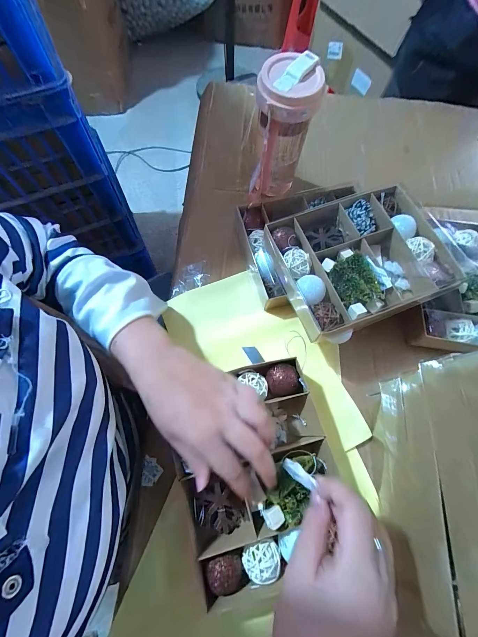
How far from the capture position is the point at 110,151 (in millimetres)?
1505

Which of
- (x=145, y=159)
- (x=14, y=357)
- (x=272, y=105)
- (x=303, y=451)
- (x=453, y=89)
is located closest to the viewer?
(x=14, y=357)

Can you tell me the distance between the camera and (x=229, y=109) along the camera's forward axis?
0.584 m

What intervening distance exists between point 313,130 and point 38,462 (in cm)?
73.1

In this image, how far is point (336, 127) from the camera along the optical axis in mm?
609

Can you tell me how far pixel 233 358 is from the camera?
37.2cm

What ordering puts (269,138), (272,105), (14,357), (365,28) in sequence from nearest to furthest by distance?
1. (14,357)
2. (272,105)
3. (269,138)
4. (365,28)

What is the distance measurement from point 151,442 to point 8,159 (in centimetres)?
54.4

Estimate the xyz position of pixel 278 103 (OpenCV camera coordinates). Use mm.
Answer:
(48, -262, 326)

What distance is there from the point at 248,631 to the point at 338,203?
0.507 metres

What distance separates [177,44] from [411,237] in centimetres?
265.0

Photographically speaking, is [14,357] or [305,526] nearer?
[14,357]

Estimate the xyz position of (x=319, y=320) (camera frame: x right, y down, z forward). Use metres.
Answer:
(0.096, 0.002, 0.320)

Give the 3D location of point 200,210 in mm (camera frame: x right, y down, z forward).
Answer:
(-73, -205, 507)

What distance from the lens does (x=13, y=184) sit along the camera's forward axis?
0.511 meters

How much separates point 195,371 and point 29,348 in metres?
0.132

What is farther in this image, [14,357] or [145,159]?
[145,159]

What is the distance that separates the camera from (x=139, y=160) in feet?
5.110

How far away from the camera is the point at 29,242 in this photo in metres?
0.285

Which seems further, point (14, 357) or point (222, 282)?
point (222, 282)

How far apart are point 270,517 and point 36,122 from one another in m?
0.651

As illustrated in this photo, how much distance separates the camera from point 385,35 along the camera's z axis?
3.076 feet

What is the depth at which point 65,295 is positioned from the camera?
0.281 m
